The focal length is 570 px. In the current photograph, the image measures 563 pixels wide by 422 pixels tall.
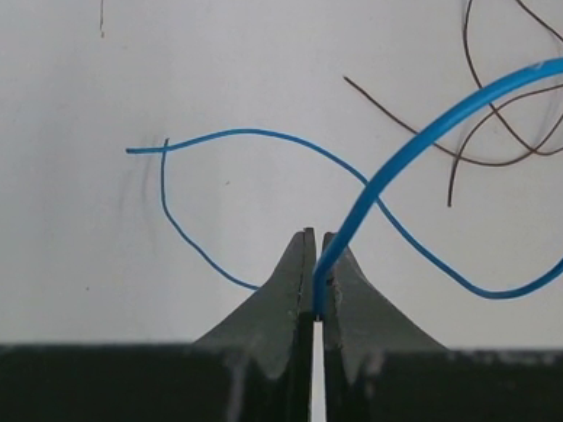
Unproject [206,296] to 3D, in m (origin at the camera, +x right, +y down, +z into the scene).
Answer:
(-0.043, 0.050, 0.341)

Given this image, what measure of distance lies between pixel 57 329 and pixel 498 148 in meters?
0.301

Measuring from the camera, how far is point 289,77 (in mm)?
359

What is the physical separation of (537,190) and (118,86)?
28.9 cm

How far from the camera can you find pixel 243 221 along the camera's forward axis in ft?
1.142

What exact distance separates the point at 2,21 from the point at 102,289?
0.164 m

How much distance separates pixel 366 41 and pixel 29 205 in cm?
23.0

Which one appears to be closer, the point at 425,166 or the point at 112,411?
the point at 112,411

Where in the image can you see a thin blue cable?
(539, 76)

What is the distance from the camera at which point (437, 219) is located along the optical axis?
0.373 metres

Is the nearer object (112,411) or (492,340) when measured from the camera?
(112,411)

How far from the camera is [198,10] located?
35.1 cm

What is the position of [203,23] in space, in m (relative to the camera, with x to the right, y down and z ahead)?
(-0.048, -0.117, 0.351)

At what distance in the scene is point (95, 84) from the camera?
337mm

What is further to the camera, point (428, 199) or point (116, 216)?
point (428, 199)

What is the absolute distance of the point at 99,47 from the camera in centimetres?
33.9

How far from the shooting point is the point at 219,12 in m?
0.354

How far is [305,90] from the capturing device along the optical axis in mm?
361
